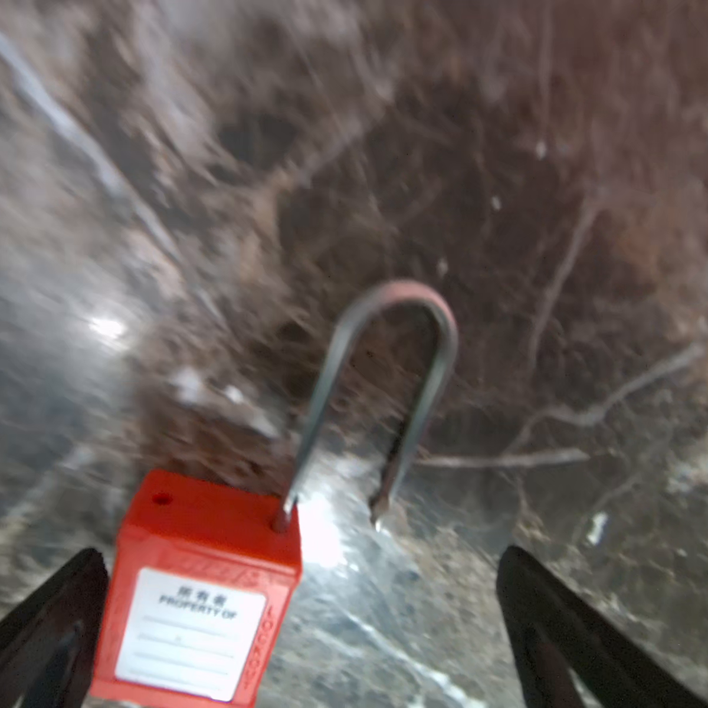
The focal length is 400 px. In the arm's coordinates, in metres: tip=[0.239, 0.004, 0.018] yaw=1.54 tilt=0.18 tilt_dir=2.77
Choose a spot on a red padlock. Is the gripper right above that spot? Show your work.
Red padlock: pixel (196, 606)
Going straight down, the gripper lands at: (294, 571)
Offset right in the image ~ -0.021 m
Offset up in the image ~ 0.002 m
Image right, in the arm's axes = (cos(yaw), sin(yaw)) = (cos(1.54), sin(1.54)) = (0.031, 1.000)
Image up, in the arm's axes = (-sin(yaw), cos(yaw)) = (-1.000, 0.031)
Move = offset right * image right + offset up * image up = -0.021 * (0.031, 1.000) + 0.002 * (-1.000, 0.031) = (-0.003, -0.021) m
New position = tip + move = (0.239, 0.004) + (-0.003, -0.021) = (0.236, -0.017) m
Length of the move = sqrt((-0.003)**2 + (-0.021)**2) = 0.021 m
Lined up (within 0.02 m)? 0.021 >= 0.02, so no
